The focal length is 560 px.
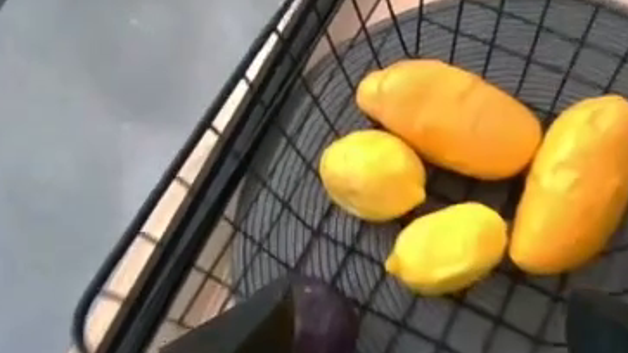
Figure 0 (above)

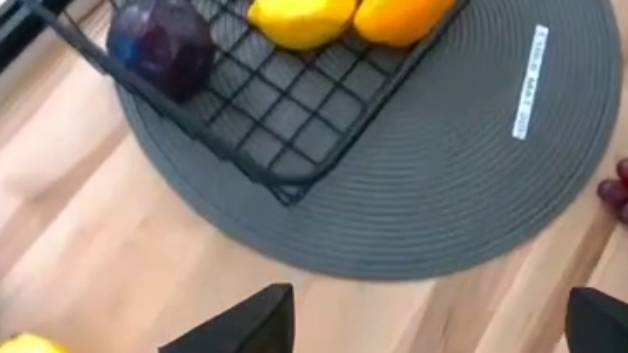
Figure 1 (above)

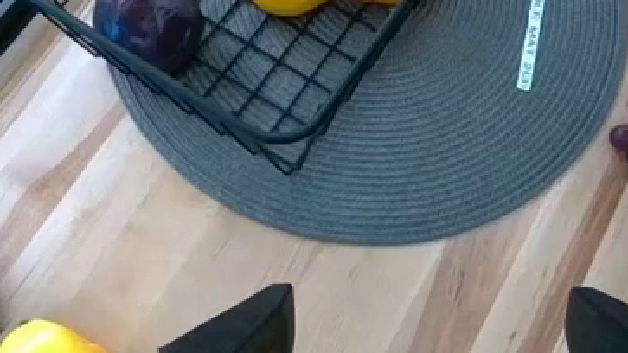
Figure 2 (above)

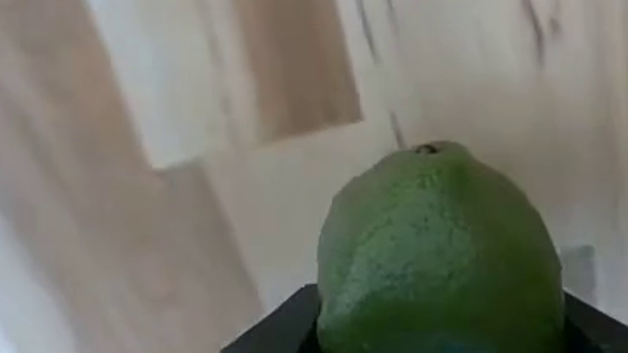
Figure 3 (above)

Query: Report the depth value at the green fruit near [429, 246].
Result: 8.0 centimetres.
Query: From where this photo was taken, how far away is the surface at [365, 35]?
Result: 11.2 centimetres.
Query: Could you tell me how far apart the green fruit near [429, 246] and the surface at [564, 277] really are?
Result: 6.3 centimetres.
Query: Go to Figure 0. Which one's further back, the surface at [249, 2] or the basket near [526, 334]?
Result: The surface at [249, 2].
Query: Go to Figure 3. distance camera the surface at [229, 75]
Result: 11.5 centimetres.
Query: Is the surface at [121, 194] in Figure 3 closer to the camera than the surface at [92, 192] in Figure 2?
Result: Yes.
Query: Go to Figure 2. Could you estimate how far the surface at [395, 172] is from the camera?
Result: 36.1 centimetres.
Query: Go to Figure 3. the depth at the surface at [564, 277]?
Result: 12.5 centimetres.
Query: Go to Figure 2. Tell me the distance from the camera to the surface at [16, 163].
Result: 38.4 centimetres.
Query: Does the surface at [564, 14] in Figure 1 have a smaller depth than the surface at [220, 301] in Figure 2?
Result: No.
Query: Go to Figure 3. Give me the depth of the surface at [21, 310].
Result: 13.0 centimetres.
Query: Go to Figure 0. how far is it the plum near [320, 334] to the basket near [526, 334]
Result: 12.7 centimetres.
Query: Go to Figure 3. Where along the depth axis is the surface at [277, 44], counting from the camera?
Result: 11.3 centimetres.
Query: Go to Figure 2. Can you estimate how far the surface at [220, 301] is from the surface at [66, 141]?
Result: 14.7 centimetres.
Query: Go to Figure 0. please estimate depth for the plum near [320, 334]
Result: 28.2 centimetres.
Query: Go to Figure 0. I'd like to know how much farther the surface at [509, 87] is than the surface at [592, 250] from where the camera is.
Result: 9.1 centimetres.
